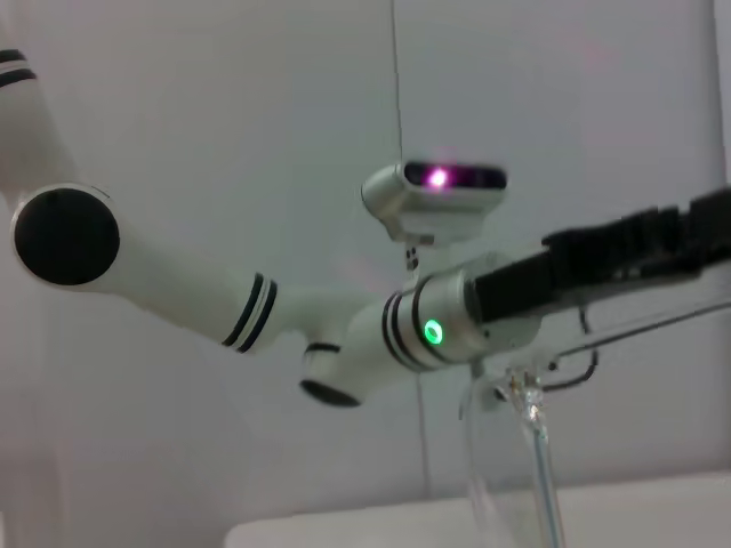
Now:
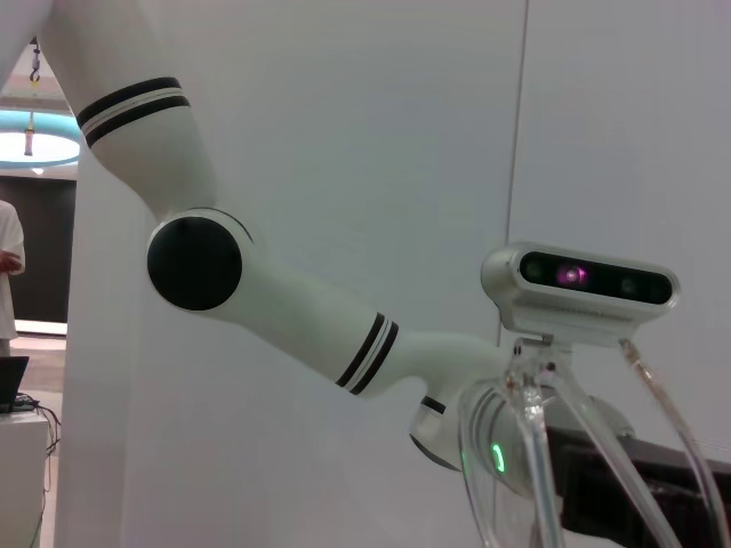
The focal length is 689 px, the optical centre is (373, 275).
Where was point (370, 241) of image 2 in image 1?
[269, 197]
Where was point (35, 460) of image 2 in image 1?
out of view
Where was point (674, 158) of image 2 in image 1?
[549, 78]
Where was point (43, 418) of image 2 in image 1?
out of view
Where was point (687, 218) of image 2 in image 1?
[567, 135]
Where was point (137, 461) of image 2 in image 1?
[62, 455]
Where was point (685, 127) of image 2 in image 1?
[555, 47]
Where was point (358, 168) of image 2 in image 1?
[245, 124]
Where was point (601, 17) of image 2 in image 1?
out of view
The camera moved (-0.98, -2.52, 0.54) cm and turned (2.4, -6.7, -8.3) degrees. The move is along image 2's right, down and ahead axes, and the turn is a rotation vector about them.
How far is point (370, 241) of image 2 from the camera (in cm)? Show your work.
In image 1: (269, 197)
Lens distortion: small
Without the rotation = (269, 197) rotated by (-2.4, 6.7, 8.3) degrees = (360, 218)
Disparity in y = 218 - 241 = -23 px
Pixels from centre = 218 - 275 = -57 px
Depth = (focal length * move down - pixels from centre * move ahead) / disparity = (689 * (-2.52) - (-57) * 0.54) / (-23) = (-1736.28 - (-30.78)) / (-23) = -1705.5 / (-23) = 74.2 cm
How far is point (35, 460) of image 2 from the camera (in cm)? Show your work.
In image 1: out of view, so can't triangulate
Depth by eye ~ 164.7 cm
